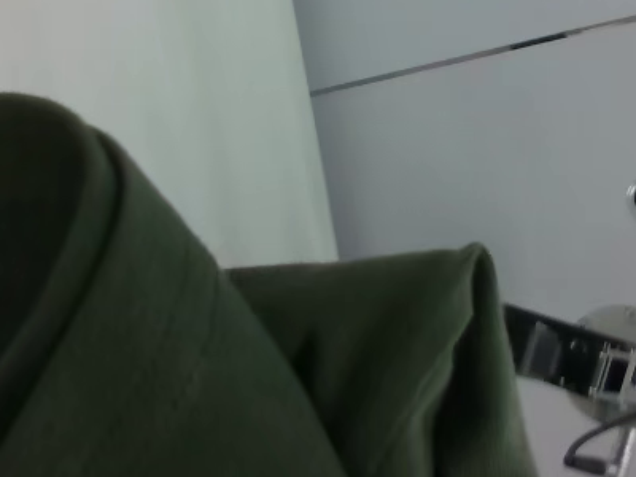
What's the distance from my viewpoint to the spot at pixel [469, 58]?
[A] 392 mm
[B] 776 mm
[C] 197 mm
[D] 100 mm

[B]

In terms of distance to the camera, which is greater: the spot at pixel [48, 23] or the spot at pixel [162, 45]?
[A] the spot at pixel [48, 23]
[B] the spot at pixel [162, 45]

[B]

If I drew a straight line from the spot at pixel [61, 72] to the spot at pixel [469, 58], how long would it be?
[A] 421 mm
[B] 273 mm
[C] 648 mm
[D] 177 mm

[A]

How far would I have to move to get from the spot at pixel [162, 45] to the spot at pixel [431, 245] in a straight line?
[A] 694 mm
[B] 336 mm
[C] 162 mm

[B]

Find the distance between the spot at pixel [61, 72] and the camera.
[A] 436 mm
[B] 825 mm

[A]

